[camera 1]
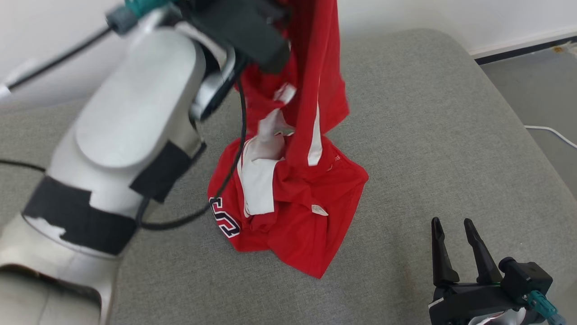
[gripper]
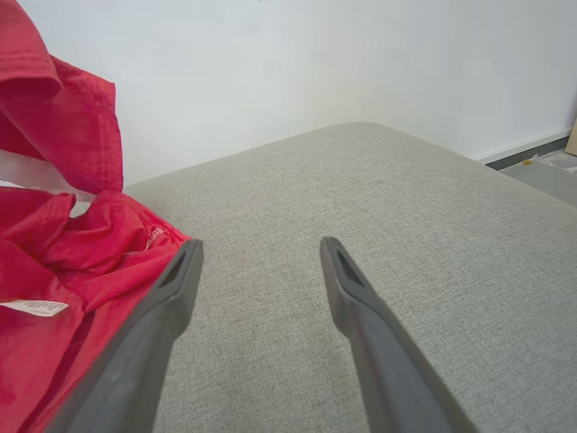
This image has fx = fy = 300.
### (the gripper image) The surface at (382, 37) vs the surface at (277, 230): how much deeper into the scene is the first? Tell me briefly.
Approximately 347 millimetres.

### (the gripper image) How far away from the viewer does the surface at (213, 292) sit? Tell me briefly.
About 213 millimetres from the camera.

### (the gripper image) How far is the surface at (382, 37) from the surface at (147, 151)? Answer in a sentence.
They're about 516 millimetres apart.

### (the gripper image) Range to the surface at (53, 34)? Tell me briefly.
Estimated at 449 millimetres.

